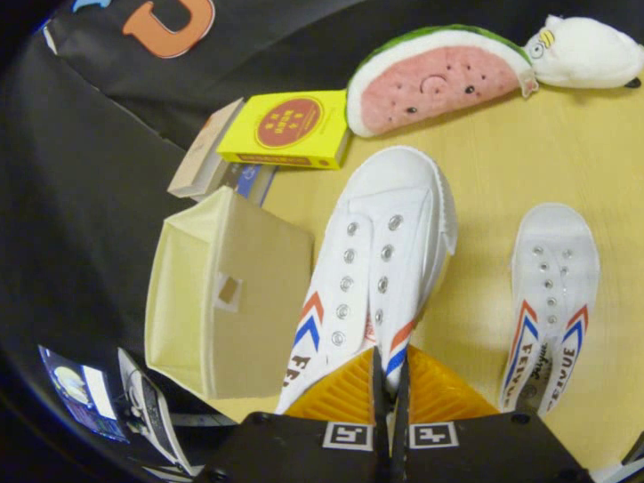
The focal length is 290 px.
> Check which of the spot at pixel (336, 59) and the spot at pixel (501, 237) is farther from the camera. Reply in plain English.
I think the spot at pixel (336, 59).
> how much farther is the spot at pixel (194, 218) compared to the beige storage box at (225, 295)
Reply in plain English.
The spot at pixel (194, 218) sits 4.5 inches further back.
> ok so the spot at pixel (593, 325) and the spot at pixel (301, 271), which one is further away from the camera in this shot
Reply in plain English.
The spot at pixel (301, 271) is the more distant one.
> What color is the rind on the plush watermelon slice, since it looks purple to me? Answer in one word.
Green
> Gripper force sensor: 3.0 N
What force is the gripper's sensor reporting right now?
3.0 N
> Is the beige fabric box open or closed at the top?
Open
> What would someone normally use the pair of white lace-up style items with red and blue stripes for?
They are shoes, worn on the feet for walking or sports.
